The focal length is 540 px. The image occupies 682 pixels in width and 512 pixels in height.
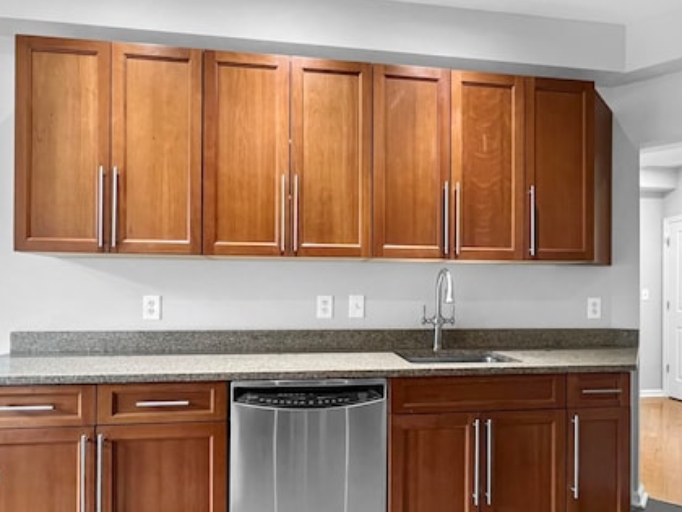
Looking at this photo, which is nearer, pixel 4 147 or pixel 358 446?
pixel 358 446

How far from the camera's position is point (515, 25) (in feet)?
9.41

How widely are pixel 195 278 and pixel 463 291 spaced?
1435mm

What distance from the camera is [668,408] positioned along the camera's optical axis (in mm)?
5372

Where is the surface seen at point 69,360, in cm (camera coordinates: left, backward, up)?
(120, -243, -46)

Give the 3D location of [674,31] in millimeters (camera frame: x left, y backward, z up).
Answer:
(-1738, -2816, 1161)

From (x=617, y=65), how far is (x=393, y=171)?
144cm

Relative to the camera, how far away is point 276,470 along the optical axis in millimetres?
2142

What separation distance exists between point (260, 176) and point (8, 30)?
1345 mm

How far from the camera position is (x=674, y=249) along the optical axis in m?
5.87

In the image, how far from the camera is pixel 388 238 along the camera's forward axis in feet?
8.55

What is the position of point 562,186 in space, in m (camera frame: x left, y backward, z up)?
(-1.14, -2.77, 0.36)

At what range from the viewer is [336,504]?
2.18m

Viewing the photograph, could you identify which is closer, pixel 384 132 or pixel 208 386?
pixel 208 386

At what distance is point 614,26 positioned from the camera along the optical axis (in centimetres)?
297

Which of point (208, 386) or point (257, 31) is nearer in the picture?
point (208, 386)

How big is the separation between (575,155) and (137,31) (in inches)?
87.2

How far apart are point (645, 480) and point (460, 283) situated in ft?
6.43

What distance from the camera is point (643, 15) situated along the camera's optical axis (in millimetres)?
2868

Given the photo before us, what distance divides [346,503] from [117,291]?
150 centimetres

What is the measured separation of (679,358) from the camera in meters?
5.69
